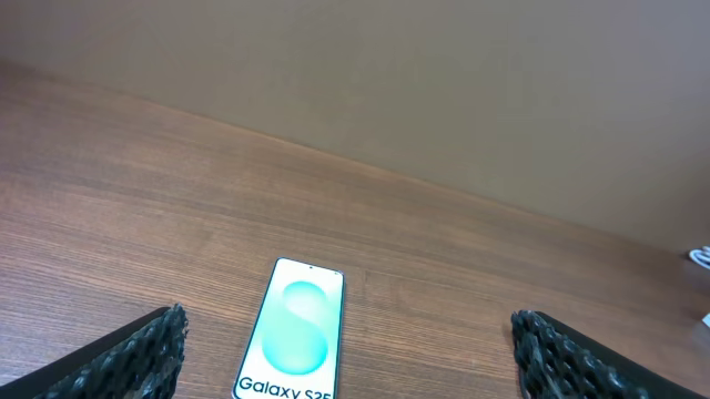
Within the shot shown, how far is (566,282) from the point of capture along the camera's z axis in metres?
0.50

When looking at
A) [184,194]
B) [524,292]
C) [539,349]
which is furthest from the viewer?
[524,292]

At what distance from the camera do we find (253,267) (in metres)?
0.34

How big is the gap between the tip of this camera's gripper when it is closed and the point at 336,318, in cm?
22.6

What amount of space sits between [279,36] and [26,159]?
34.7 cm

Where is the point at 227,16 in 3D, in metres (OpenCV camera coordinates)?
(-0.186, -0.269, 0.521)

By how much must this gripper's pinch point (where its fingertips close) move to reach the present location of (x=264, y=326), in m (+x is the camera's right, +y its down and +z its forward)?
(-0.071, 0.065, 0.187)

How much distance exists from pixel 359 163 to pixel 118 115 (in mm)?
371

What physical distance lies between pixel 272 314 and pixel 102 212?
0.650 feet

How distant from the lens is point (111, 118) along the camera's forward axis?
0.50 metres

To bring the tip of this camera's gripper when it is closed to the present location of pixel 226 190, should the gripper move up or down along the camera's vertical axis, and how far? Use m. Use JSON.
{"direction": "up", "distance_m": 0.046}

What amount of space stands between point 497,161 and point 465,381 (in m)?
0.43

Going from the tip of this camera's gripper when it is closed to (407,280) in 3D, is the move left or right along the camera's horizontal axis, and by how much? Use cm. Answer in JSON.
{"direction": "right", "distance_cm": 5.8}

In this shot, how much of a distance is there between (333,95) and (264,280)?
35.1cm

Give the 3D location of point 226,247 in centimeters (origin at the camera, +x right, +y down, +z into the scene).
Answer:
(-12.7, 4.7, 35.5)

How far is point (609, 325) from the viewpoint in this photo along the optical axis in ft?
1.46

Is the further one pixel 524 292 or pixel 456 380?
pixel 524 292

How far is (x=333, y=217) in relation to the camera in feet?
1.50

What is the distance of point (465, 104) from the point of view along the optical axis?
58.9 cm

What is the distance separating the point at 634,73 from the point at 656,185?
0.24 m

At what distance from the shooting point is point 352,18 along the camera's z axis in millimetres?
524

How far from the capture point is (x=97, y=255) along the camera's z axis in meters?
0.30

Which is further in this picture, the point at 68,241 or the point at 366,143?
the point at 366,143

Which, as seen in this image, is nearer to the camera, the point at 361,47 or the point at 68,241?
the point at 68,241

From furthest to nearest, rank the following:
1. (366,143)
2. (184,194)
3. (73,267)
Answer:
1. (366,143)
2. (184,194)
3. (73,267)

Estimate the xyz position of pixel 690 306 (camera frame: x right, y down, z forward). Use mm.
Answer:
(528, 167, 561)

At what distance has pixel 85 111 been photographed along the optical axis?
0.49 m
